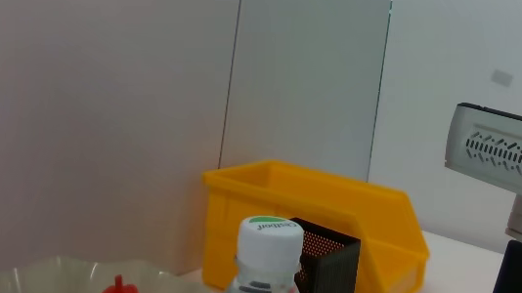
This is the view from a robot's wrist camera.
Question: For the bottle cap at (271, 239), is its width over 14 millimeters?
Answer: yes

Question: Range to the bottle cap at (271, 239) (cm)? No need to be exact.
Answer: 28 centimeters

